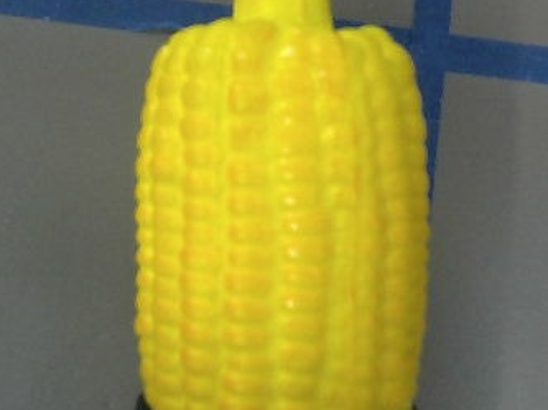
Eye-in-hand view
Q: Tell me how far into the scene the surface at <255, 381> sits, measured from the camera. Answer in mm. Leave out the unit.
A: 125
Q: Tell me how far into the scene the surface at <384, 9> sits, measured from the camera. Answer in mm. Leave out the unit.
A: 194
Q: Tell me how far into the scene the surface at <124, 310> sits, measured from the camera. Answer in mm. Leave out the unit.
A: 190
Q: Tell me how far into the scene the surface at <234, 312> sits, measured from the camera. Answer in mm. Leave out the unit.
A: 126
